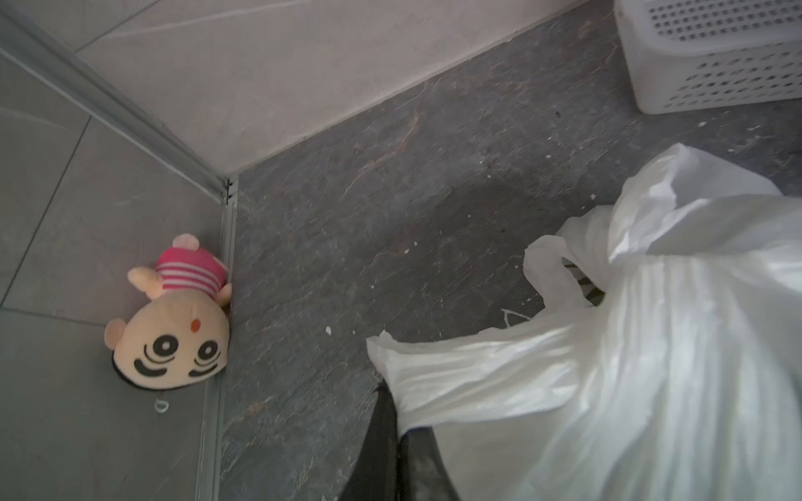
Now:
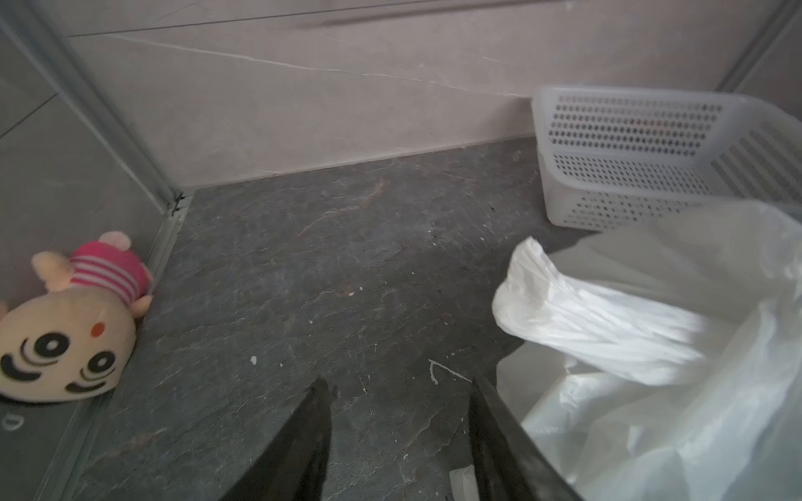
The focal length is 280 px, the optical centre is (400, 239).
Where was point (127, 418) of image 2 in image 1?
[241, 390]
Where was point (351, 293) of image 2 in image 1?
[406, 250]
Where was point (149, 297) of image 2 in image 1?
[229, 285]
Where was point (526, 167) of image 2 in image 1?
[599, 42]
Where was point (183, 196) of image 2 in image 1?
[231, 182]
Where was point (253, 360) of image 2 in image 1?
[328, 330]
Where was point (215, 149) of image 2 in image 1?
[242, 127]
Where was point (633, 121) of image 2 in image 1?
out of view
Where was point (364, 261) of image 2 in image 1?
[414, 213]
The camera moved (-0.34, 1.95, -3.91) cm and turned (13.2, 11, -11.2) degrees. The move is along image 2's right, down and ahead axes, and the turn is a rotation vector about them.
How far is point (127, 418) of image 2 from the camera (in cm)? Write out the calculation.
Same point in image 1: (241, 390)
Lens distortion: small, but non-square pixels can throw off triangulation
Depth ≈ 29.4 cm
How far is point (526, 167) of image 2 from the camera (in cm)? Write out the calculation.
Same point in image 1: (599, 42)
Lens distortion: small, but non-square pixels can throw off triangulation
Depth ≈ 51.9 cm
